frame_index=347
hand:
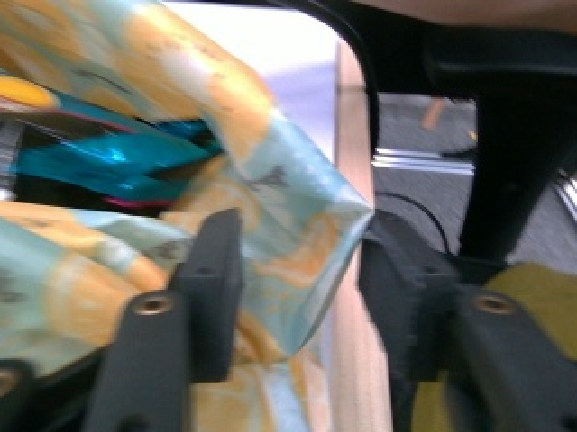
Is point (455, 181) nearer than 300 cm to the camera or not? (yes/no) Yes.
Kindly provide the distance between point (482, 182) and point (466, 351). 37.6 cm.
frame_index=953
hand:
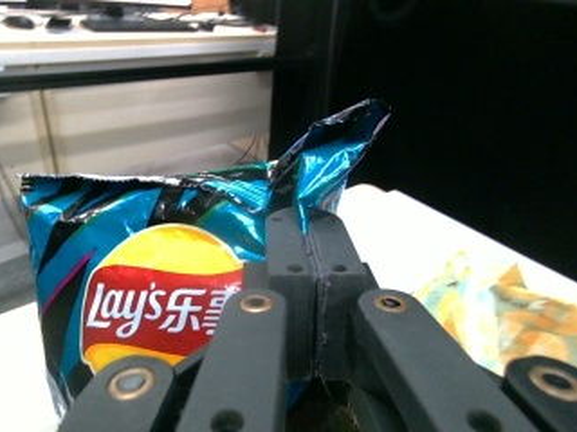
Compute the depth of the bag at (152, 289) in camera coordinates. 10.6 cm.
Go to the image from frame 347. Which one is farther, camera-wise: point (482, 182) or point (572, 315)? Point (482, 182).
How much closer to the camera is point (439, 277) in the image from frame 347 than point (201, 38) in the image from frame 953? 147.6 cm.
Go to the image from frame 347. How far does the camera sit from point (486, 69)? 29.1 cm.
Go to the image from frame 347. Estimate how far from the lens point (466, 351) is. 6.6 cm.
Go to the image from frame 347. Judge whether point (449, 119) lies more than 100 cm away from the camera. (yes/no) Yes.
